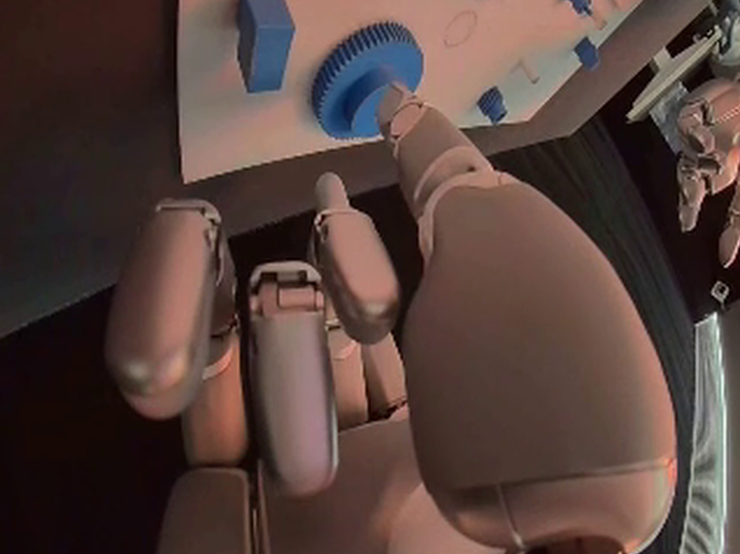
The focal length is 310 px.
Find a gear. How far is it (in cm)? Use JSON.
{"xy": [368, 80], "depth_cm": 13.5}
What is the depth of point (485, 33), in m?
0.181
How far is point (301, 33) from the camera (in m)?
0.111
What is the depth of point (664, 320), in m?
1.668
